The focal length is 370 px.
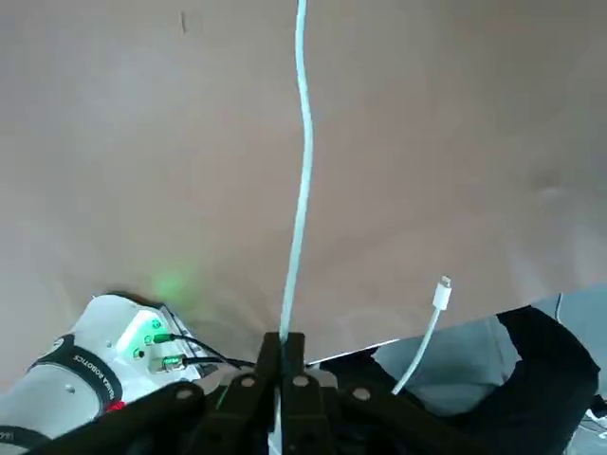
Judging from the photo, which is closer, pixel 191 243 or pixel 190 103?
pixel 190 103

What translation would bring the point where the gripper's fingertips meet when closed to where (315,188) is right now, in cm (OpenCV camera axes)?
(2.1, -10.8, 32.1)

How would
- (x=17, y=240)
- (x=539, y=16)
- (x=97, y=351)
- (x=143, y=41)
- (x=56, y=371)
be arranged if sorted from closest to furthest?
(x=539, y=16), (x=143, y=41), (x=56, y=371), (x=97, y=351), (x=17, y=240)

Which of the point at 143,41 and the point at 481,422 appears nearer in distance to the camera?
the point at 143,41

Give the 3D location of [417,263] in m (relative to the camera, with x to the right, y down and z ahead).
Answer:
(0.153, 0.041, 0.498)

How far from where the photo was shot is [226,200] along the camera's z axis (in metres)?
0.51

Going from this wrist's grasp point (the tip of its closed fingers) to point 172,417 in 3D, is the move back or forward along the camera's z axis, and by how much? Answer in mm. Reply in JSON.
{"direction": "back", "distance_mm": 60}

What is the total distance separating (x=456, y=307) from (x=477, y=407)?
2.062 feet

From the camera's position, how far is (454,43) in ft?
1.24

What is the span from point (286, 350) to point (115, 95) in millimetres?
464

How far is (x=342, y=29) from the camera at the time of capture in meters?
0.39

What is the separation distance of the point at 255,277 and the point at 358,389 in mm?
461

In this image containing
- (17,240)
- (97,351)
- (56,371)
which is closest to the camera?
(56,371)

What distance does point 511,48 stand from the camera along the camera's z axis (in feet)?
1.22

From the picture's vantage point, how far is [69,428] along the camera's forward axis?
18.18 inches

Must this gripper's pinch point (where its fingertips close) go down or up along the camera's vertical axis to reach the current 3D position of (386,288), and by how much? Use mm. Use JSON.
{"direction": "down", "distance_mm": 29}

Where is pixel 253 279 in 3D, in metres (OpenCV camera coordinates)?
(-0.078, 0.071, 0.560)

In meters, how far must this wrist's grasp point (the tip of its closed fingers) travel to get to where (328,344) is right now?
0.46

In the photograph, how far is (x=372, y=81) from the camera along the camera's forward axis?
0.41 m

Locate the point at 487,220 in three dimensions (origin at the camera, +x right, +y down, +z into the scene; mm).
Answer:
(226, -15, 455)

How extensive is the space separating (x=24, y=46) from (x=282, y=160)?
0.35 m

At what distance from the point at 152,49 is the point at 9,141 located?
0.899ft

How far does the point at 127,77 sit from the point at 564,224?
565 millimetres

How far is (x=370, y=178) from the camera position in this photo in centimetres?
45.8

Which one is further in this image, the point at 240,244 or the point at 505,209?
the point at 240,244

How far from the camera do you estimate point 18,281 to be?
651 mm

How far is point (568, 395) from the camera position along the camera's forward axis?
2.757 ft
